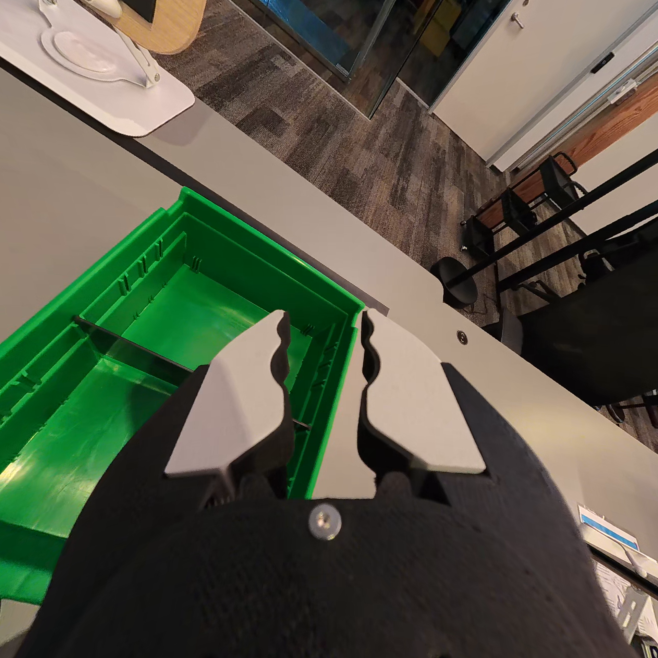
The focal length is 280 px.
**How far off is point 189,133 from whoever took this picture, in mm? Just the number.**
409

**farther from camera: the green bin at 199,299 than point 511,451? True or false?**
true

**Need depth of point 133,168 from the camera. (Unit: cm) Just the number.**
34.5

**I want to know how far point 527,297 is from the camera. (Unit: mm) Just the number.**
2456

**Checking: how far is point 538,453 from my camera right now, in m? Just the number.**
0.580

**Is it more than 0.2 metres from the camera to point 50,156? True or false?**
true

